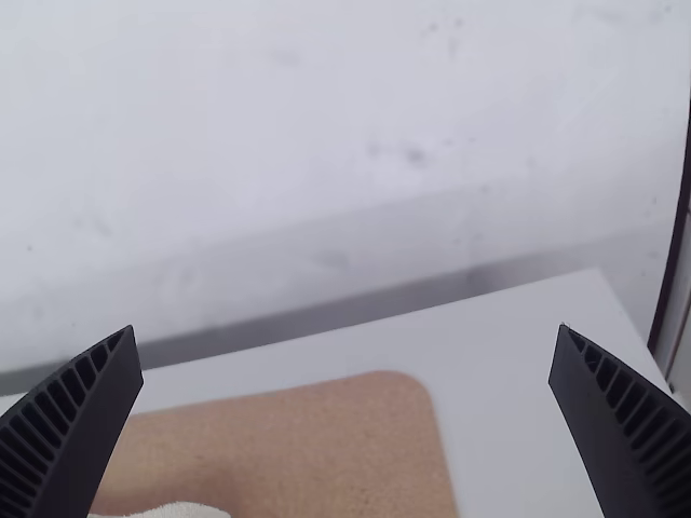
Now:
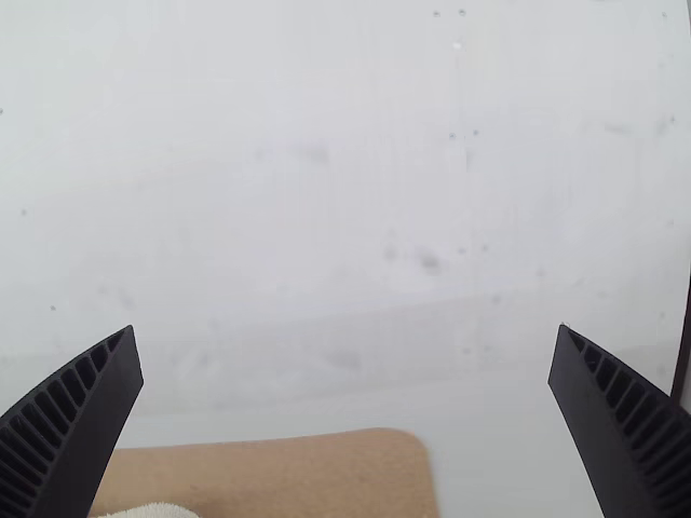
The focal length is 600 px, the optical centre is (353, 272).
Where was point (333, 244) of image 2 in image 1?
[310, 148]
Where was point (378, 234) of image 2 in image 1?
[357, 135]
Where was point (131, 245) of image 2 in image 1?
[99, 176]
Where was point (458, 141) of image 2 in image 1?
[437, 36]
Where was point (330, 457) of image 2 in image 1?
[333, 409]
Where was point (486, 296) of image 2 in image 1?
[474, 187]
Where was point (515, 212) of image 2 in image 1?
[501, 103]
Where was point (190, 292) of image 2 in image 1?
[166, 213]
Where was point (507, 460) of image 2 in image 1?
[514, 406]
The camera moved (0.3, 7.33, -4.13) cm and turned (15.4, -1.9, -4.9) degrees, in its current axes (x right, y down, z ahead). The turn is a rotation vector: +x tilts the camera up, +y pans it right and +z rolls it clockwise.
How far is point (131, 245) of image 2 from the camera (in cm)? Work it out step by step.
Same point in image 1: (99, 176)
Lens distortion: too large to triangulate
Depth ≈ 72.1 cm
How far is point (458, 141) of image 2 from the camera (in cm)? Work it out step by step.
Same point in image 1: (437, 36)
Lens distortion: too large to triangulate
Depth ≈ 67.2 cm
